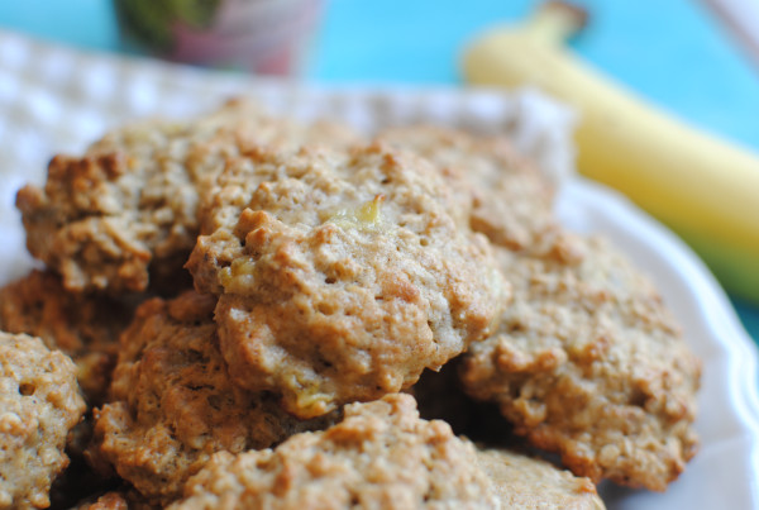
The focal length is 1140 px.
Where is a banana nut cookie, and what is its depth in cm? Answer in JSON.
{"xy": [143, 195], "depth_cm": 22.3}
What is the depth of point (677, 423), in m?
0.220
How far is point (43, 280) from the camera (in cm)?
23.5
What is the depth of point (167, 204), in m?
0.221
